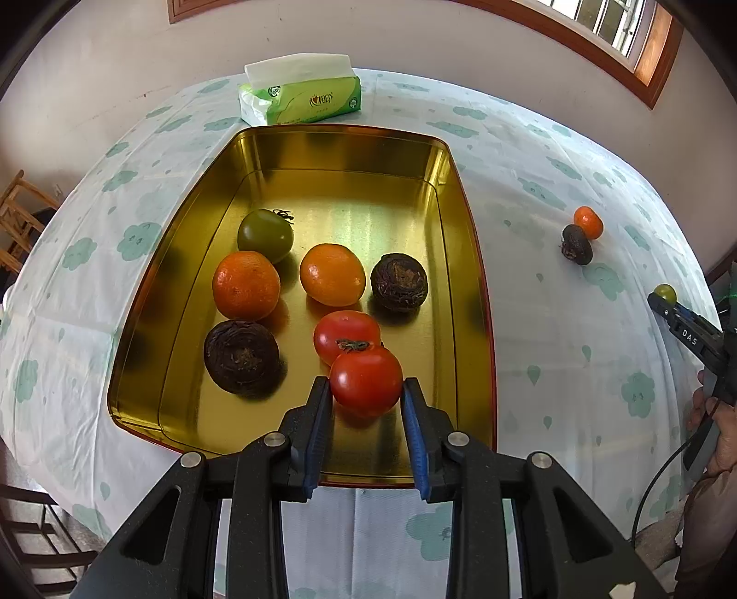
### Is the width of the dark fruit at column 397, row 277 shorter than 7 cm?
Yes

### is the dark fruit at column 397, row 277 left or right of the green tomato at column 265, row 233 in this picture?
Right

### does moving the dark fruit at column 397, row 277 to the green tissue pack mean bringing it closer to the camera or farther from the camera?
Farther

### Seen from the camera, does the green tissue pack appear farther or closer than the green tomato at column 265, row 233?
Farther

